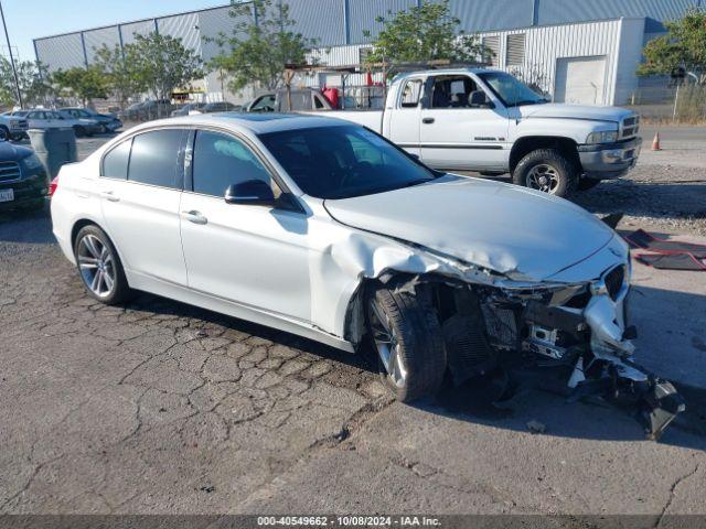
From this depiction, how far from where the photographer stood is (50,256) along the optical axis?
732 centimetres

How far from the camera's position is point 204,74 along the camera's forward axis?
152ft

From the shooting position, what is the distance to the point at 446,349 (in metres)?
3.48

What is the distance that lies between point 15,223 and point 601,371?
870 centimetres

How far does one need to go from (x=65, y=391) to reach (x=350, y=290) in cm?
202

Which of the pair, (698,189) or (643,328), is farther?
(698,189)

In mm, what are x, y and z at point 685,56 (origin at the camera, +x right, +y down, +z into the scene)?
(17299, -10816, 31453)

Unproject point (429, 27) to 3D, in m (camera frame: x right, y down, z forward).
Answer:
(2.46, -7.64, 19.42)

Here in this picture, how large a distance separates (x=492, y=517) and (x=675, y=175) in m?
10.5

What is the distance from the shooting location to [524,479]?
9.78 feet

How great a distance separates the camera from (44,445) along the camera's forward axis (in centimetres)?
338

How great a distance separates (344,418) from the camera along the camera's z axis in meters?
3.56

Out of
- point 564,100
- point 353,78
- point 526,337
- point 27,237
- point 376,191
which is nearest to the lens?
point 526,337

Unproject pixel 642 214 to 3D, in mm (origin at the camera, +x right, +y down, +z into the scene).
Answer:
(4108, -712, 8578)

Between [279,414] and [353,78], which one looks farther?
[353,78]

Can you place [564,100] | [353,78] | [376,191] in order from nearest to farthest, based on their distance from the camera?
[376,191] → [353,78] → [564,100]

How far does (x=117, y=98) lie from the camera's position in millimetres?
52062

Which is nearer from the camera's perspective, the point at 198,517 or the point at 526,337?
the point at 198,517

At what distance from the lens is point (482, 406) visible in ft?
11.9

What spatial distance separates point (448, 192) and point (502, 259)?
1083 millimetres

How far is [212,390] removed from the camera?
3.93 m

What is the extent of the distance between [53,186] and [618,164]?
702cm

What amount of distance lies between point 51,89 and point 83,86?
6.97m
